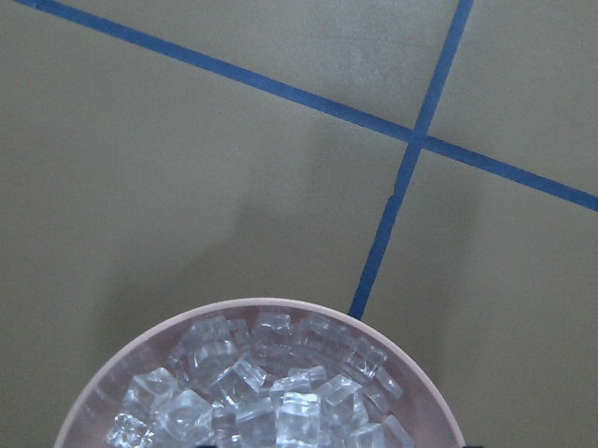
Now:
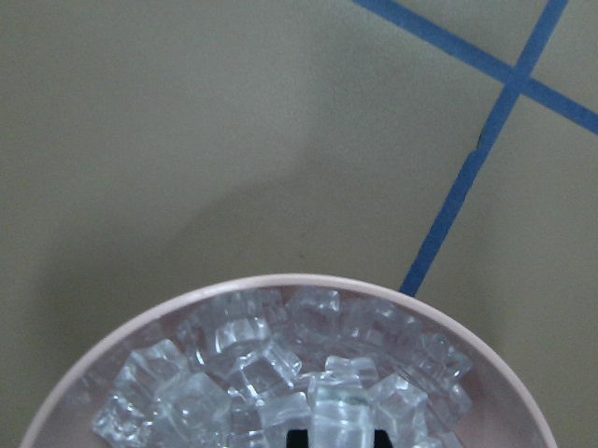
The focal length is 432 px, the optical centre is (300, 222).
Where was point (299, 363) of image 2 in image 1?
[266, 375]
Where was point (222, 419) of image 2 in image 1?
[208, 425]
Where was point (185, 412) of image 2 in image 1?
[179, 421]
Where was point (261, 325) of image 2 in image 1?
[228, 344]
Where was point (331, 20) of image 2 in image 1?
[269, 112]
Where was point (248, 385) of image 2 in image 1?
[226, 397]
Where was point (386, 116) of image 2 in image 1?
[320, 177]
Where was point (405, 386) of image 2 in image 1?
[349, 383]
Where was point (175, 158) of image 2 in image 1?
[160, 227]
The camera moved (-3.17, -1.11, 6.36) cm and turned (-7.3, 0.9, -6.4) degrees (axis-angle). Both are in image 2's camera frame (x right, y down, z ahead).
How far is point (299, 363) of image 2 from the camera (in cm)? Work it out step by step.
Match in image 1: (266, 375)
Lens distortion: small
With the camera's turn undone = (266, 375) rotated by (7.3, -0.9, 6.4) degrees = (247, 311)
Parallax in x = 247 - 299 = -52 px
Pixels from centre = 247 - 300 = -53 px
Depth = (focal length * move right - pixels from centre * move ahead) / parallax = (432 * (-3.17) - (-53) * 6.36) / (-52) = (-1369.44 - (-337.08)) / (-52) = -1032.36 / (-52) = 19.9 cm
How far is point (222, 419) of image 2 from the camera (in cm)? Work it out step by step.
Match in image 1: (208, 425)
Lens distortion: small
With the camera's turn undone = (208, 425) rotated by (7.3, -0.9, 6.4) degrees = (187, 351)
Parallax in y = 351 - 419 = -68 px
Pixels from centre = 351 - 222 = 129 px
Depth = (focal length * move down - pixels from centre * move ahead) / parallax = (432 * (-1.11) - 129 * 6.36) / (-68) = (-479.52 - 820.44) / (-68) = -1299.96 / (-68) = 19.1 cm
